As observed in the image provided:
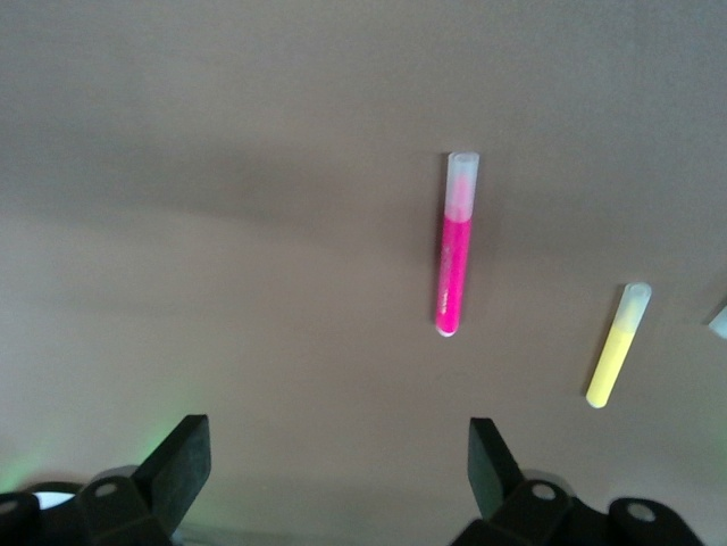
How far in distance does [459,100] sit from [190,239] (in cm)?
17.4

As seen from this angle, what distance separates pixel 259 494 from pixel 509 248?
42.4cm

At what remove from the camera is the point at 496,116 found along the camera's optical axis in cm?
21.6

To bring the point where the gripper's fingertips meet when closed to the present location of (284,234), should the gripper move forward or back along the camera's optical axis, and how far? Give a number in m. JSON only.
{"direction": "forward", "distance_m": 0.101}

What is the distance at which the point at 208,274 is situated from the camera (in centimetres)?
28.7

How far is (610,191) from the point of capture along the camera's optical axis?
24.2 cm

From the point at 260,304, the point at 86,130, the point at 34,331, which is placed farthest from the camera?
the point at 34,331

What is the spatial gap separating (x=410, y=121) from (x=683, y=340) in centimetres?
27.0

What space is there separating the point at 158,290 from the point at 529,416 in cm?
32.6

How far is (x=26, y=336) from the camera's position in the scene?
1.083 feet

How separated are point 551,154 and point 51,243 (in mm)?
299

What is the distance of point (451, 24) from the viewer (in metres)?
0.189

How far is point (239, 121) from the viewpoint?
21.9 centimetres

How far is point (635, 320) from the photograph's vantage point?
0.296m

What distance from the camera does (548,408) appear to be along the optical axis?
38.7 centimetres

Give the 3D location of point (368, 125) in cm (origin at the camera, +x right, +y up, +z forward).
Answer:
(0.1, 7.6, 22.0)

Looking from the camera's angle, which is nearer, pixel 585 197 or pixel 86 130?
pixel 86 130

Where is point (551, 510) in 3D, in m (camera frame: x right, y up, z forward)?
(0.041, -0.052, 0.098)

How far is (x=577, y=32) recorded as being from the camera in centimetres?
19.0

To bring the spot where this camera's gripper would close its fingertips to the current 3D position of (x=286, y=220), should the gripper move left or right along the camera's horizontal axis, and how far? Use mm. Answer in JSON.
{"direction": "left", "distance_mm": 36}

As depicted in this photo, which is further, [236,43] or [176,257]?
[176,257]

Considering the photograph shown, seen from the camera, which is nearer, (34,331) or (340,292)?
(340,292)

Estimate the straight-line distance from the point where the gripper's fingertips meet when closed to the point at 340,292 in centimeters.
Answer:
14.3

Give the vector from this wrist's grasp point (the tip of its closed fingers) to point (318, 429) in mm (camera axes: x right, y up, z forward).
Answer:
(-35, -80, 250)

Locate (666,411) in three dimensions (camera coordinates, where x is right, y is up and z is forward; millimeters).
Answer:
(266, -118, 388)

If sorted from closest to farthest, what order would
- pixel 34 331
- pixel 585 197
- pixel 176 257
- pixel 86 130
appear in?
pixel 86 130 < pixel 585 197 < pixel 176 257 < pixel 34 331

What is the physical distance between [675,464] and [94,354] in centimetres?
56.3
